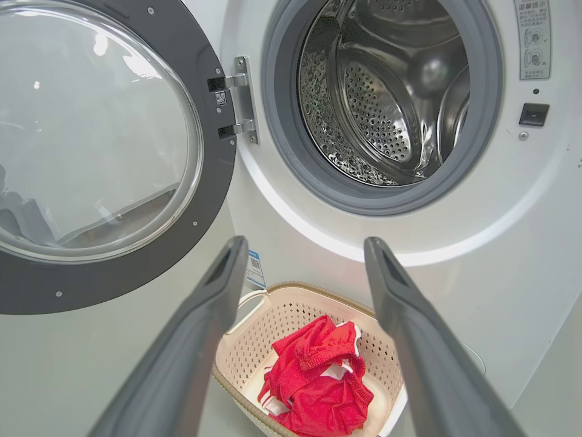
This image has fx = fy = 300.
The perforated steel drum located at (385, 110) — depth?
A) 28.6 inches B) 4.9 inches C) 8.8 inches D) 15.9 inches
A
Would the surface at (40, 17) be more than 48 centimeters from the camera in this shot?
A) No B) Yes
A
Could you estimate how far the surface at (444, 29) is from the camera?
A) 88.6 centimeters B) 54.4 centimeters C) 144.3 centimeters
B
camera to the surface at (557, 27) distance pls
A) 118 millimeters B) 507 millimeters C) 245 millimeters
C
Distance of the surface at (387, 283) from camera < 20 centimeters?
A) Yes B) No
A
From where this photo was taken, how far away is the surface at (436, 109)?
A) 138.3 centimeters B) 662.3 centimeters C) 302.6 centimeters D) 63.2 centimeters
D
